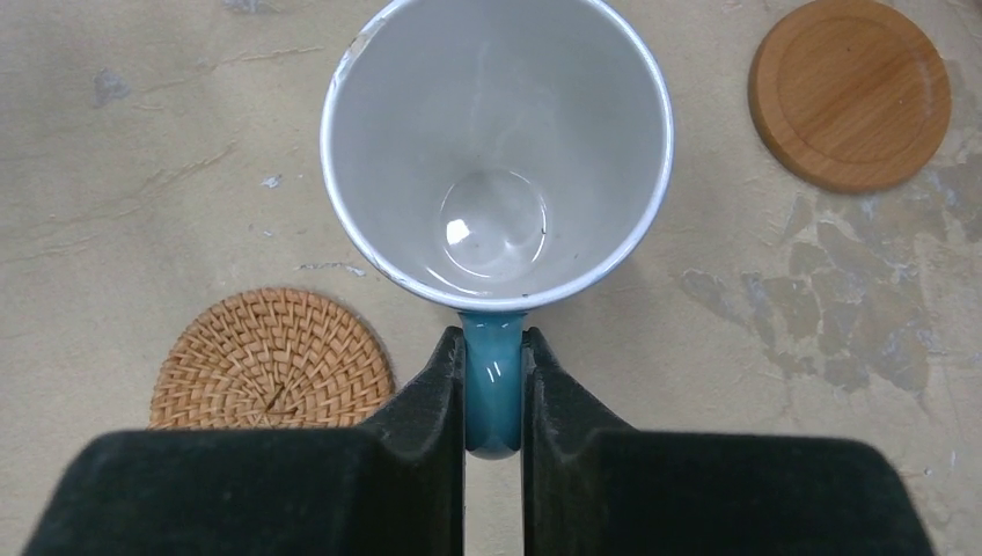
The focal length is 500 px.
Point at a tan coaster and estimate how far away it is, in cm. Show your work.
Location: (277, 364)
Opposite edges: (167, 359), (385, 356)
Apparent span = sqrt((385 - 167)^2 + (359 - 356)^2) = 218 px
True span ≈ 8.9 cm
Depth = focal length * true span / apparent span = 500 * 8.9 / 218 = 20.4 cm
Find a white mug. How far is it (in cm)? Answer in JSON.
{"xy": [499, 139], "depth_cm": 16.4}
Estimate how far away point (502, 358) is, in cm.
12.4
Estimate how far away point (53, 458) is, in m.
0.202
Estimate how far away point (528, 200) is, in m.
0.175
